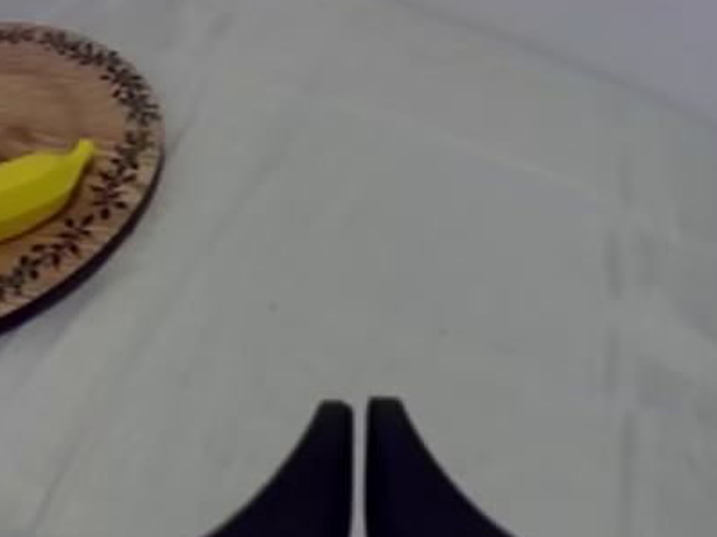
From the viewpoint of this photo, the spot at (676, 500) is 30.4 centimetres away.
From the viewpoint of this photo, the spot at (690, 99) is 58.9 centimetres away.
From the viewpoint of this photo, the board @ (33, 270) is 32.3 centimetres away.
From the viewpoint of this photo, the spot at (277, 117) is 45.9 centimetres away.
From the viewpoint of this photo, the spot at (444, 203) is 42.8 centimetres away.
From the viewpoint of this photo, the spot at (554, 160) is 48.7 centimetres away.
